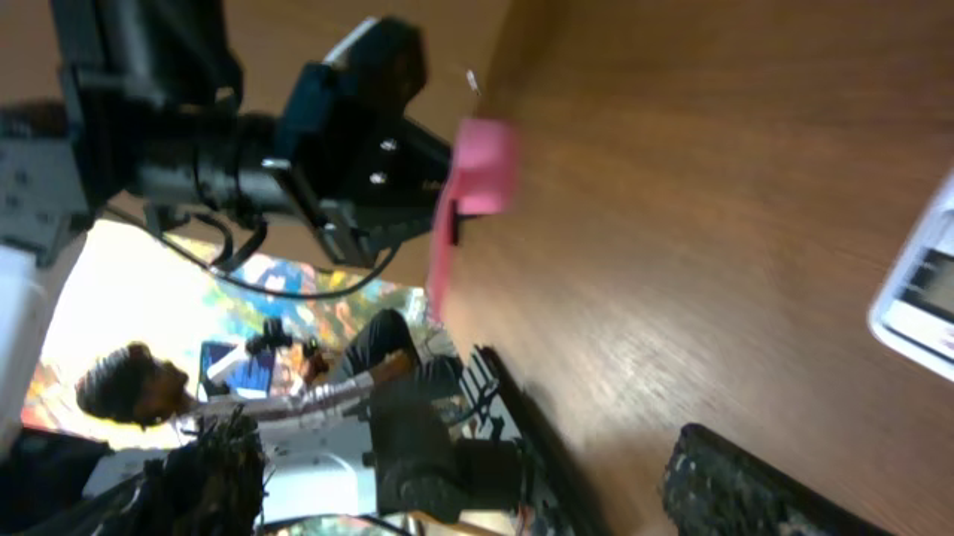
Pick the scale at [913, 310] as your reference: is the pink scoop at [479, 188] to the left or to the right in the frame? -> left
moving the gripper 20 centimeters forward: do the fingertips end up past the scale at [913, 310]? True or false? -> true
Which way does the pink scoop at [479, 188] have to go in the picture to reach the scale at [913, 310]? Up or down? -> down
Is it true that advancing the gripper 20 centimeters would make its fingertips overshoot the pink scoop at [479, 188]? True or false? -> true
